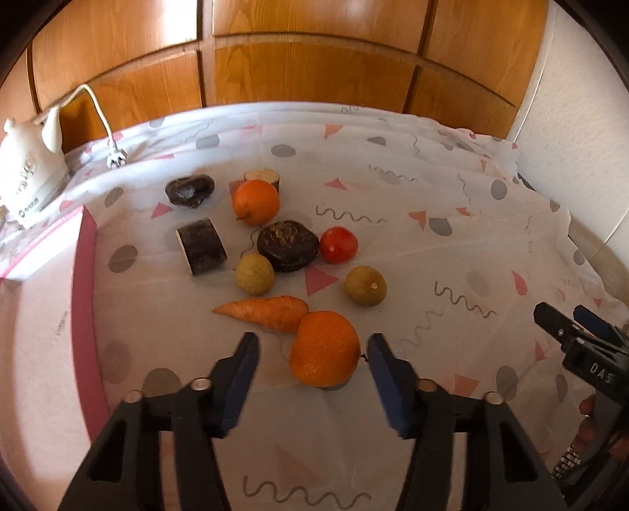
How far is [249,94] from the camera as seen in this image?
0.319 metres

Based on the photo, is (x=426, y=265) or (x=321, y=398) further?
(x=426, y=265)

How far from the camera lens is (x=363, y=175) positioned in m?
0.268

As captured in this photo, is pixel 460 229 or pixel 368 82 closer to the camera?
pixel 460 229

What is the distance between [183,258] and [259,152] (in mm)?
168

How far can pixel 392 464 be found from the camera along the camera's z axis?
0.332 feet

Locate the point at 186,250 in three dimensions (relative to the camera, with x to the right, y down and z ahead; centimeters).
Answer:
(-8.1, -1.5, 14.0)

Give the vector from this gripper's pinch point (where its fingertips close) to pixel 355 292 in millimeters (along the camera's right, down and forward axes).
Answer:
(28, -22, 26)

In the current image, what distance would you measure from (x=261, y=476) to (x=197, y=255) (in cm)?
13.9

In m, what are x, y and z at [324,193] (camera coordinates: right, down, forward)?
(0.012, -0.081, 0.237)

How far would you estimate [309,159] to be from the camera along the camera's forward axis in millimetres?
269

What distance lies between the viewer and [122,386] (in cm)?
10.7

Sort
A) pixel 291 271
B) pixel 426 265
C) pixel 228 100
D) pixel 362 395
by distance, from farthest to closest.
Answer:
pixel 228 100 > pixel 426 265 > pixel 291 271 > pixel 362 395

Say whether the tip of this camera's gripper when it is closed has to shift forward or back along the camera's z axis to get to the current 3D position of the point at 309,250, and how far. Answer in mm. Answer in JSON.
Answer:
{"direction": "forward", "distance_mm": 37}

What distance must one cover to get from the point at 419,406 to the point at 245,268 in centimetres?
12.4

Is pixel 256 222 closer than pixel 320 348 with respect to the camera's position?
No

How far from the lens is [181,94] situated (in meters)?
0.279

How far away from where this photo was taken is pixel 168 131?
0.297m

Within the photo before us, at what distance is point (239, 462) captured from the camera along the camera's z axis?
9.7 centimetres

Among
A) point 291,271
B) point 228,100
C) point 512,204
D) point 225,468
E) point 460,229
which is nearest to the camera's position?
point 225,468

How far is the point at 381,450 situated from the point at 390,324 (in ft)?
0.280

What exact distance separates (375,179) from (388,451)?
269 millimetres

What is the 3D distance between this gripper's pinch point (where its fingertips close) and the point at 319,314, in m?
0.016

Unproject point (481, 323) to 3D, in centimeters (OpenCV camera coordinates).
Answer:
(14.2, 4.2, 16.5)

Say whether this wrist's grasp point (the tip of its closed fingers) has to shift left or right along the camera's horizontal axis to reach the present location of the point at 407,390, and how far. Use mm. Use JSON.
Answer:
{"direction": "right", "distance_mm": 33}

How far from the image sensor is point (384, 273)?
7.27 inches

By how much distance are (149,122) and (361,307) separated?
43.7 centimetres
